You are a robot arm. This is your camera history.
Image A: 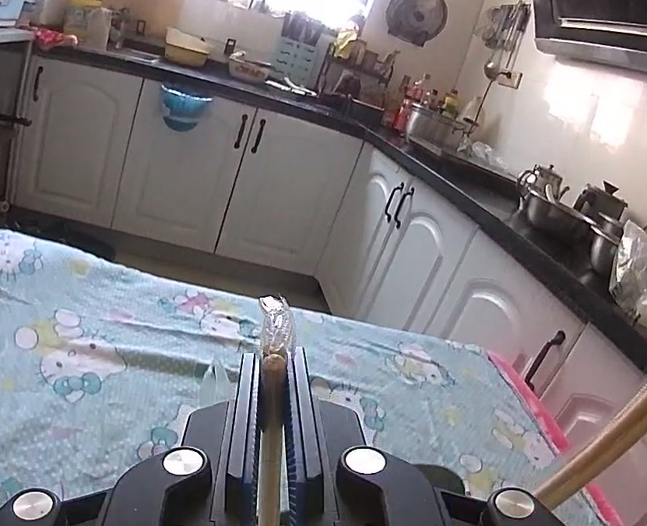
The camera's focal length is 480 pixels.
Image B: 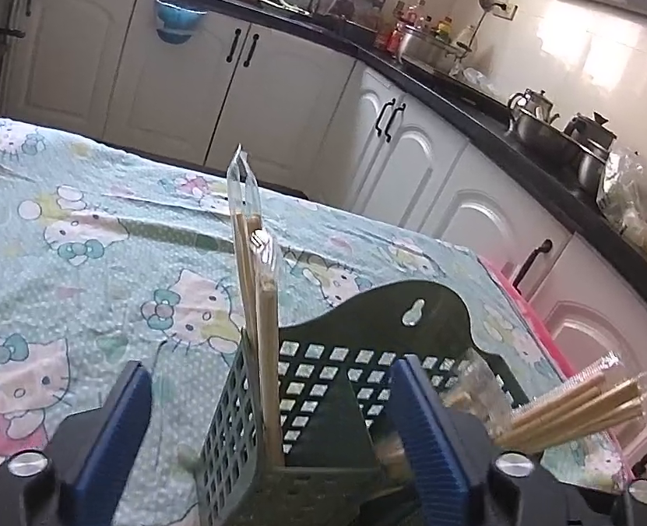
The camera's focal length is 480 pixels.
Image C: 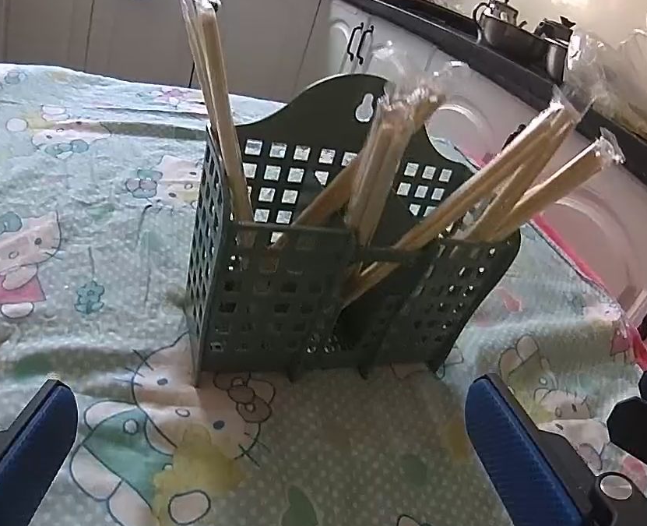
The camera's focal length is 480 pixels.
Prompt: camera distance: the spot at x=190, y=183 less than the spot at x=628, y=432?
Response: no

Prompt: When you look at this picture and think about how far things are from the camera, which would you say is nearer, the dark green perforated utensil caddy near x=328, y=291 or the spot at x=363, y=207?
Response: spot at x=363, y=207

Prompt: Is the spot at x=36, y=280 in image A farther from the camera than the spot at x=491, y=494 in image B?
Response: yes

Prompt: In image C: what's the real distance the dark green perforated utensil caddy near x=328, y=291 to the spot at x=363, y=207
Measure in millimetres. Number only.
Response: 55

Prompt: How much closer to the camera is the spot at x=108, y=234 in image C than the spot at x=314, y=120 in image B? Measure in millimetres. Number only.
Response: 1458

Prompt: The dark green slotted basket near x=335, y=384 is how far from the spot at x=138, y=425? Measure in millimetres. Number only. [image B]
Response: 172

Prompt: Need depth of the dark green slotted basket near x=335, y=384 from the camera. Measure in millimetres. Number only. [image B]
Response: 260

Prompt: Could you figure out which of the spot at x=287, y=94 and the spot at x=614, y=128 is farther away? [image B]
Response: spot at x=287, y=94

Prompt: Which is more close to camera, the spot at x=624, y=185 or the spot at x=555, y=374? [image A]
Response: spot at x=555, y=374

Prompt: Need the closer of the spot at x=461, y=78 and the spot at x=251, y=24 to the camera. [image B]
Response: spot at x=251, y=24

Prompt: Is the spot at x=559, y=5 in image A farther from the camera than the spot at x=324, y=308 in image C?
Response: yes

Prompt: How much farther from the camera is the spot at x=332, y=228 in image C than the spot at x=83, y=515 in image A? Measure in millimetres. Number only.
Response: 158

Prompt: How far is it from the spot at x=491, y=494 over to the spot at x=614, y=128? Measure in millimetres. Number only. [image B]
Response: 1511

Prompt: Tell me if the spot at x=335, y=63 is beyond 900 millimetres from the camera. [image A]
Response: yes

